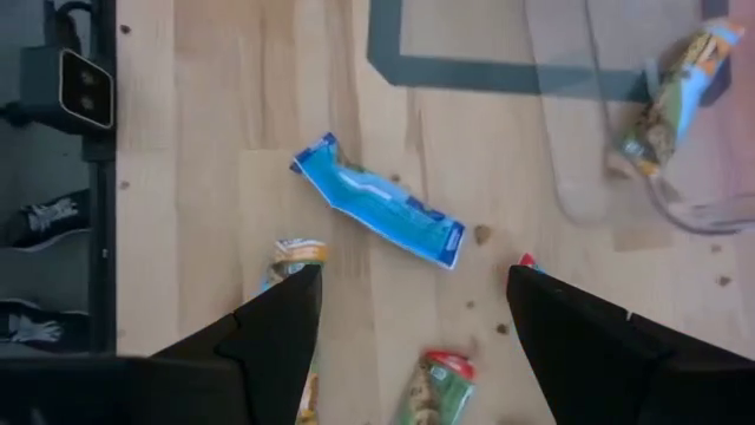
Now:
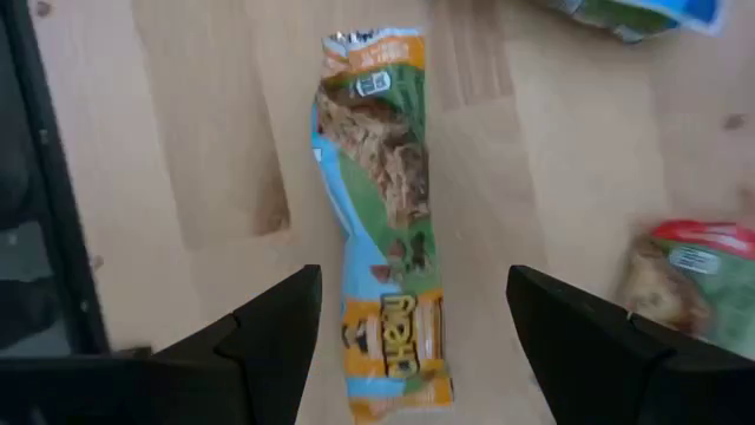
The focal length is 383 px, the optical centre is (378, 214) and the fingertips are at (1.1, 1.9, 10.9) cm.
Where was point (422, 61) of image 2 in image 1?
[324, 257]
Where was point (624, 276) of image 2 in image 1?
[411, 377]
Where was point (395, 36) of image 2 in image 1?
[313, 244]
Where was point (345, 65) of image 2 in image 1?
[284, 256]
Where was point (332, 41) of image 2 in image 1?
[280, 243]
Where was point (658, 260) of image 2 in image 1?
[426, 370]
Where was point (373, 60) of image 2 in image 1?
[298, 255]
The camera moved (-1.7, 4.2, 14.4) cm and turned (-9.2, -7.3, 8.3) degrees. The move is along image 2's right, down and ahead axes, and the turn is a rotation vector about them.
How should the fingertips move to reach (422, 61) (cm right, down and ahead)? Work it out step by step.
Same point in image 1: (324, 257)
Lens distortion: small
Corrected for the turn = (324, 257) rotated by (9.2, 7.3, -8.3) degrees = (375, 199)
Shift in y = 199 - 61 = 138 px
Pixels from centre = 199 - 214 = -15 px
Depth = (focal length × move down - pixels from centre × move ahead) / shift = (383 × 4.2 - (-15) × 14.4) / 138 = (1608.6 - (-216)) / 138 = 1824.6 / 138 = 13.2 cm
Right of the camera = (x - centre x) × depth / focal length = (422 - 378) × 13.2 / 383 = 1.5 cm
Down from the camera = (y - centre y) × depth / focal length = (61 - 214) × 13.2 / 383 = -5.3 cm
Offset = (right, down, depth) - fingertips = (1.5, -5.3, 13.2) - (1.1, 1.9, 10.9) = (0.4, -7.2, 2.3) cm
Between the fingers? no
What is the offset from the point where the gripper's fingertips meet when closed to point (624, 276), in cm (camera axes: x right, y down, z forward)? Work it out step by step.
Same point in image 1: (411, 377)
Lens distortion: small
Corrected for the turn = (411, 377) rotated by (9.2, 7.3, -8.3) degrees = (476, 302)
Shift in x = 476 - 624 = -148 px
Pixels from centre = 476 - 378 = 98 px
Depth = (focal length × move right - pixels from centre × move ahead) / shift = (383 × (-1.7) - 98 × 14.4) / (-148) = (-651.1 - 1411.2) / (-148) = -2062.3 / (-148) = 13.9 cm
Right of the camera = (x - centre x) × depth / focal length = (624 - 378) × 13.9 / 383 = 8.9 cm
Down from the camera = (y - centre y) × depth / focal length = (276 - 214) × 13.9 / 383 = 2.3 cm
Offset = (right, down, depth) - fingertips = (8.9, 2.3, 13.9) - (1.1, 1.9, 10.9) = (7.8, 0.4, 3.0) cm
Between the fingers? no
